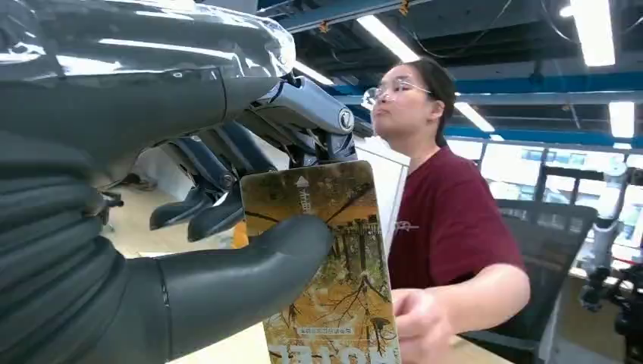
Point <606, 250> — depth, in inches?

around 50.9 in

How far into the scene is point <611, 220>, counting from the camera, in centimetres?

around 126.7 cm

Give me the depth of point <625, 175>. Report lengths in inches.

around 48.5 in

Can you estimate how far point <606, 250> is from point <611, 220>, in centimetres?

around 12.8 cm

